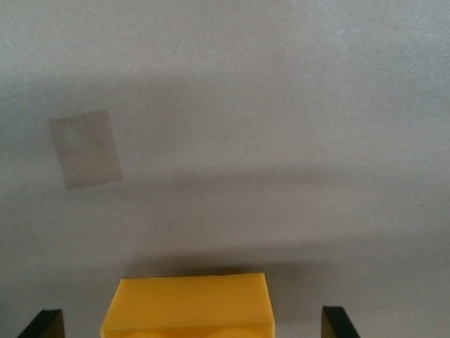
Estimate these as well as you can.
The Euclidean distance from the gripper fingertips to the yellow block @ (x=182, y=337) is 0.9 centimetres.
